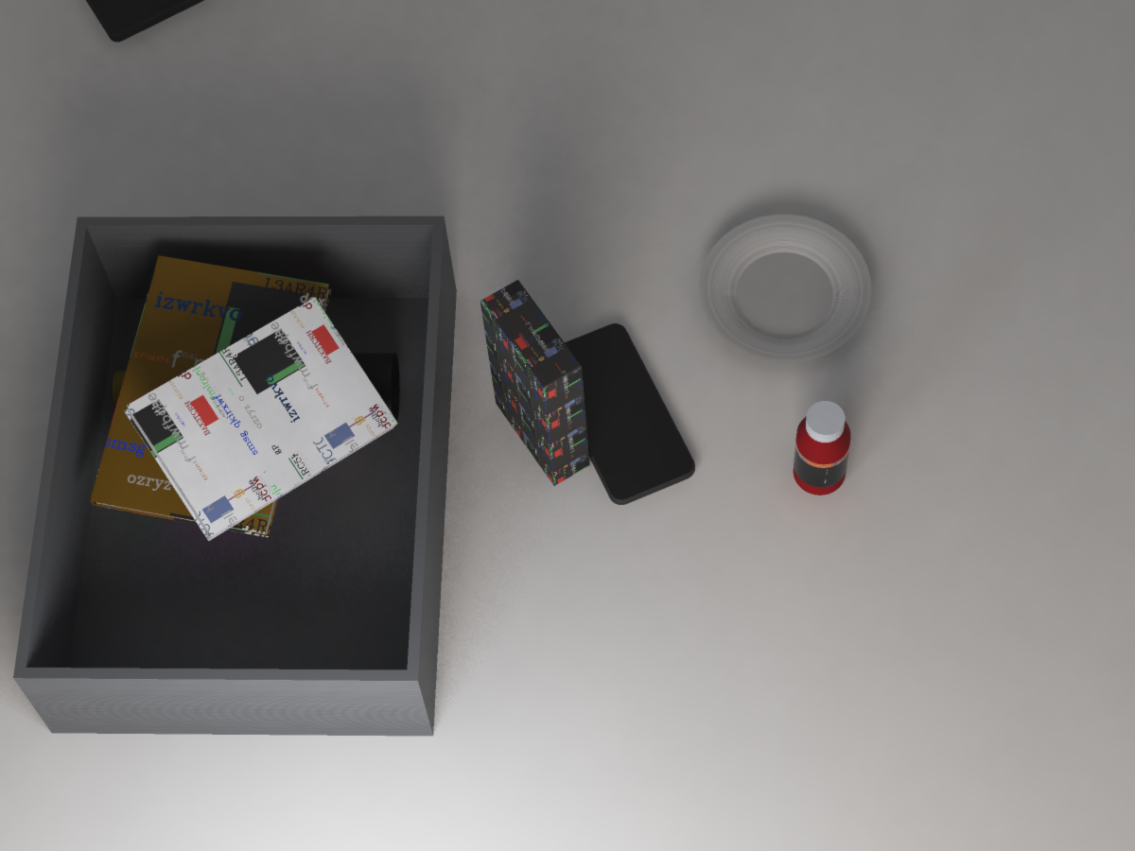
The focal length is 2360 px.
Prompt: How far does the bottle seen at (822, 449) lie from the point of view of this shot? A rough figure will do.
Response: 6 feet

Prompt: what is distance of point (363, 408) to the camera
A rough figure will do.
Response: 6 feet

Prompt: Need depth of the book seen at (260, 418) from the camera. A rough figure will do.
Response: 6 feet

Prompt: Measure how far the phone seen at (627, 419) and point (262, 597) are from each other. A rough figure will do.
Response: 1 foot

